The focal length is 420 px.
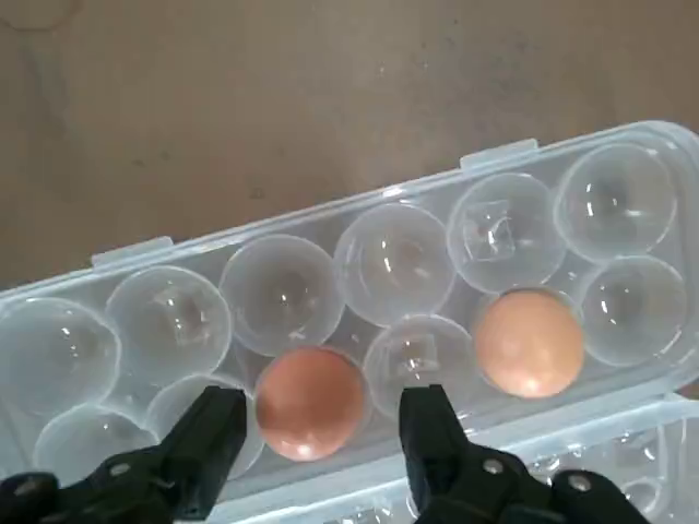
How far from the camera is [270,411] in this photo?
156 mm

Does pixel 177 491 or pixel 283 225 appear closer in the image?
pixel 177 491

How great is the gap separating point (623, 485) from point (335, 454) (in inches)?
5.89

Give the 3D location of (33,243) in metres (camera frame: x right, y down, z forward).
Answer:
(-0.143, -0.010, 0.188)

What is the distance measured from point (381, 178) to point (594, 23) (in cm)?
11.9

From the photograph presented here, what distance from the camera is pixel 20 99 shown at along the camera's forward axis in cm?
17.9

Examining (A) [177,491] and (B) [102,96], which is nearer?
(A) [177,491]

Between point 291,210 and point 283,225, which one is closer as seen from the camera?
point 283,225

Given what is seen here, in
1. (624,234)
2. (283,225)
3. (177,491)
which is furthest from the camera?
(624,234)

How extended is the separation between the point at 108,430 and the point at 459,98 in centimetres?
21.2

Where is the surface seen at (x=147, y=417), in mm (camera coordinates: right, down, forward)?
(-87, 64, 178)

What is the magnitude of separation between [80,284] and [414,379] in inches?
5.60

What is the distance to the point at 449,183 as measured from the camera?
6.49 inches

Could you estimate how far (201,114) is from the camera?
0.185 meters

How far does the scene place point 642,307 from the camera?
191mm

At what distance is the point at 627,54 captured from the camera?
7.60 inches

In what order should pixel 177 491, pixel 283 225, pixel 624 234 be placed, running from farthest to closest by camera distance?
pixel 624 234 > pixel 283 225 > pixel 177 491

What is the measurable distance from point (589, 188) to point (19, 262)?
10.08 inches

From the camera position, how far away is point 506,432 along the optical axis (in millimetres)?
180

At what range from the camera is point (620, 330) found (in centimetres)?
19.5

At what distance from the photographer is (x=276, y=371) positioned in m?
0.163

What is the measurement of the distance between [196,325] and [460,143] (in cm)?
14.4

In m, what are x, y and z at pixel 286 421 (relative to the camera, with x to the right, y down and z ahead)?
(-0.024, 0.057, 0.155)
